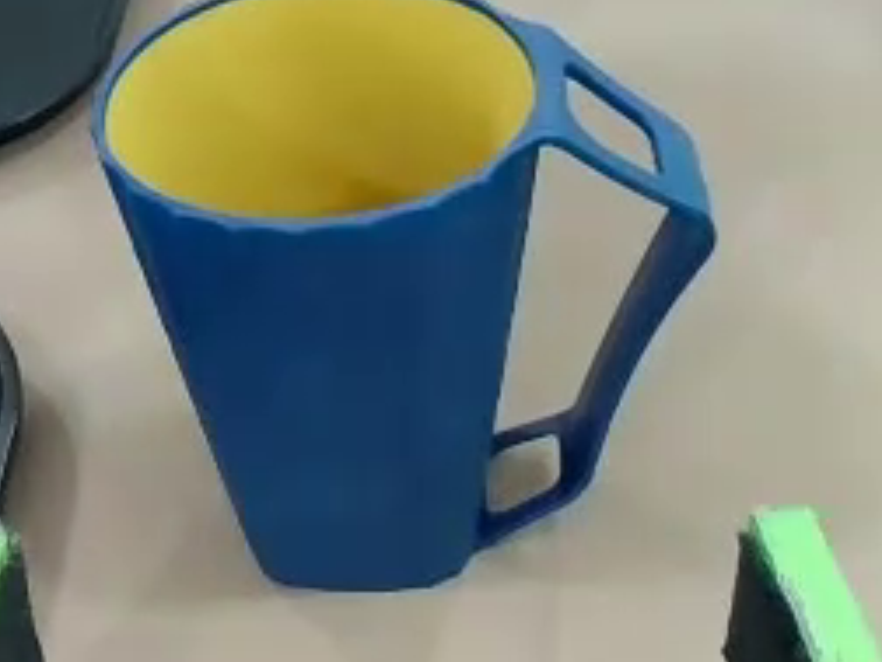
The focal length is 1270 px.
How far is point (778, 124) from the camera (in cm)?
39.3
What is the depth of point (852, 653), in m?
0.114
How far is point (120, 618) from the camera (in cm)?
27.0
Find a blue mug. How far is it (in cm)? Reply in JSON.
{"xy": [320, 145], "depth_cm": 25.9}
